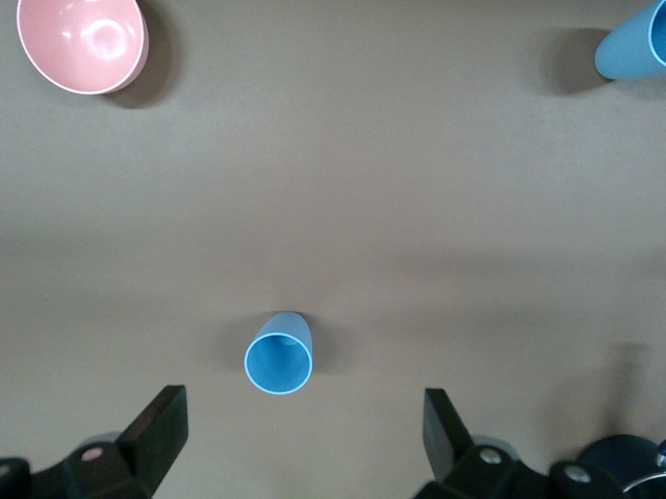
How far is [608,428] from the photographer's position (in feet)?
1.97

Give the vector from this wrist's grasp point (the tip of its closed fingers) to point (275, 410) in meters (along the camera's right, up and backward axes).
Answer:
(-0.078, -0.175, -0.427)

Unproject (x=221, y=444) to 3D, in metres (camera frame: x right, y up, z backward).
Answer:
(-0.173, -0.292, -0.603)

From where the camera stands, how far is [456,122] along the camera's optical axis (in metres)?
0.51

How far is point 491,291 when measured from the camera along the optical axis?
1.814 ft

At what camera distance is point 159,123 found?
50.5 cm

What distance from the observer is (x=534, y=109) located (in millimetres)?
503

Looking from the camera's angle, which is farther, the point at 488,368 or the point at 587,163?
the point at 488,368

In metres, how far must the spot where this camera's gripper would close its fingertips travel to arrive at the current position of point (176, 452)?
0.05

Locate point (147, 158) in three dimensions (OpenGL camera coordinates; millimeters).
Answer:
(-242, 119, -514)

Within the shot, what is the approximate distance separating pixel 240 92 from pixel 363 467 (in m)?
0.56

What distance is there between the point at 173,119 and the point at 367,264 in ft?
1.02

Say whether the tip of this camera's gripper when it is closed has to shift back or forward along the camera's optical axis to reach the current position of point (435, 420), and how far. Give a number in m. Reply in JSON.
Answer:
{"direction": "back", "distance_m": 0.036}

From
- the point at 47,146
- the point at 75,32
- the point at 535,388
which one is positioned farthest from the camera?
the point at 535,388

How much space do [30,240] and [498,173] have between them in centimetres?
62.8

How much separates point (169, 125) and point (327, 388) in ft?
1.37

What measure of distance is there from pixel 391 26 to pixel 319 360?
17.57 inches

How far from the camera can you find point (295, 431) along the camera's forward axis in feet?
1.97

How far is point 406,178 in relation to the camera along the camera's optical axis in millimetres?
521

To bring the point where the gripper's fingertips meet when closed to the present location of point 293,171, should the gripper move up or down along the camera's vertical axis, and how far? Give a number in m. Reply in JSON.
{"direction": "up", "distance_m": 0.163}

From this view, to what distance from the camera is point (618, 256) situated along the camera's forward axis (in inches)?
21.38

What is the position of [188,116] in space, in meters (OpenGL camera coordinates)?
(-0.184, 0.169, -0.503)

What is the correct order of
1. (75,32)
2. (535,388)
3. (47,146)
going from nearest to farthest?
(75,32) < (47,146) < (535,388)

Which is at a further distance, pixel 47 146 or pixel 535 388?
pixel 535 388

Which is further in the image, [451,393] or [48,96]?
[451,393]

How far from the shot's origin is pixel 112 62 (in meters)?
0.48

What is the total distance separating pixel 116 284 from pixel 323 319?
0.29 meters
